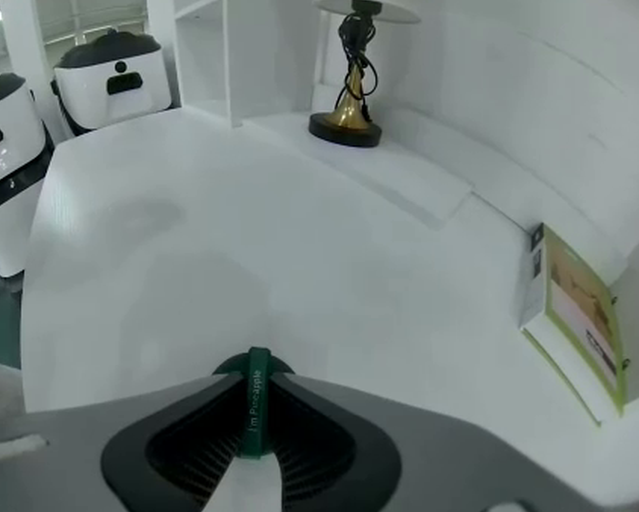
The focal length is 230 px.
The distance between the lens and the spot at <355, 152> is 35.2 cm.
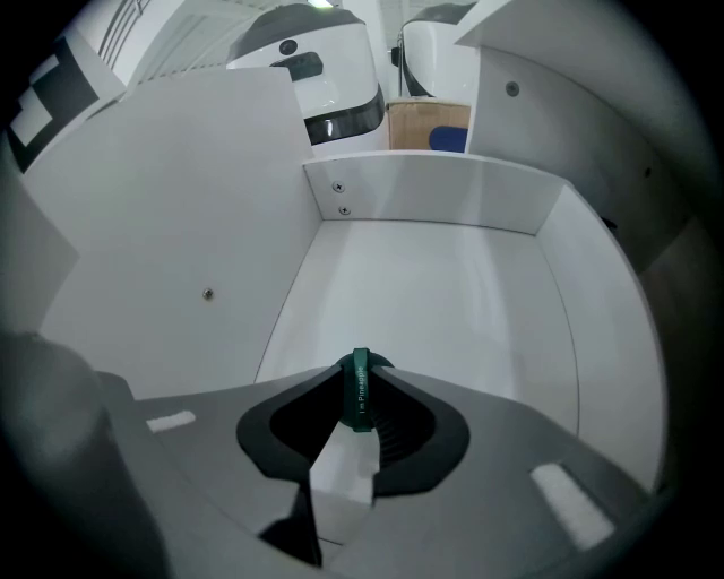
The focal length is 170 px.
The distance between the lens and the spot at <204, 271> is 8.1 cm.
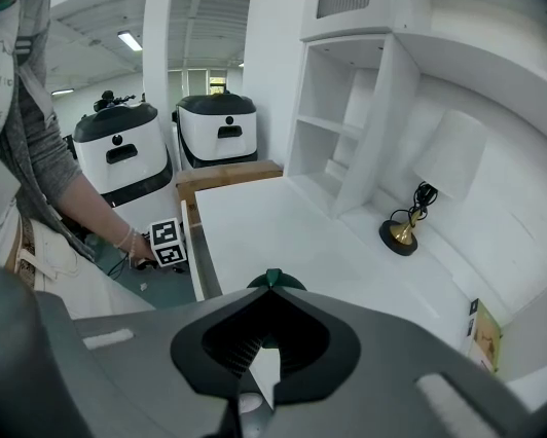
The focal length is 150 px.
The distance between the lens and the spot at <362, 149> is 32.0 cm.
